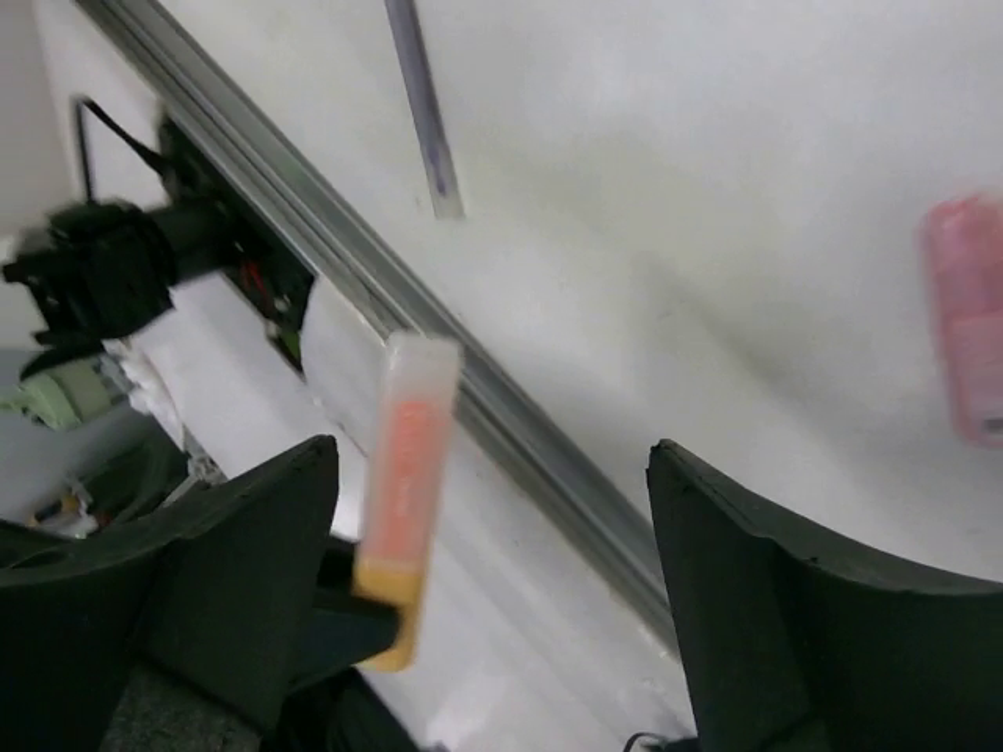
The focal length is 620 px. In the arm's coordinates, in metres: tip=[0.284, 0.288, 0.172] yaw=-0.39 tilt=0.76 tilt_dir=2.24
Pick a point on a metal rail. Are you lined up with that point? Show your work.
Metal rail: pixel (256, 157)
Where the gripper would land if it went straight down: (741, 274)
Gap right in the image ≈ -0.365 m
Gap up in the image ≈ 0.004 m
Image right, in the arm's axes = (cos(yaw), sin(yaw)) = (cos(-0.39), sin(-0.39)) = (0.925, -0.380)
Image up, in the arm's axes = (-sin(yaw), cos(yaw)) = (0.380, 0.925)
Move = gap right × image right + gap up × image up = -0.365 × (0.925, -0.380) + 0.004 × (0.380, 0.925) = (-0.336, 0.142) m
New position = tip + move = (0.284, 0.288) + (-0.336, 0.142) = (-0.052, 0.430) m
Distance to move = √((-0.336)² + 0.142²) = 0.365 m
Lined up (within 0.02 m)? 0.365 ≥ 0.02, so no
